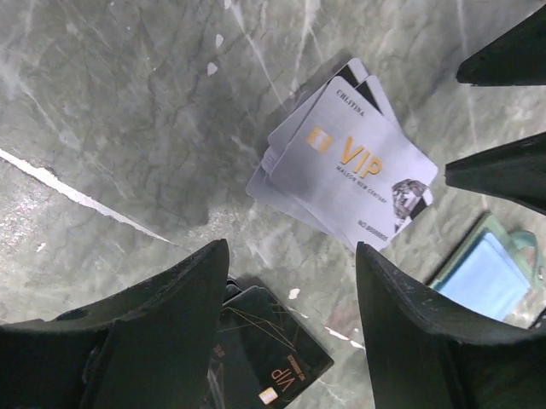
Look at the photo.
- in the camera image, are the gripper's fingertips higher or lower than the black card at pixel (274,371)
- Higher
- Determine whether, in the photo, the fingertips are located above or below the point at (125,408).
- Above
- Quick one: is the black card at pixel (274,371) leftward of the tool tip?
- Yes
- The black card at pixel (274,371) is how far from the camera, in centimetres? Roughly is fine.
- 21 cm
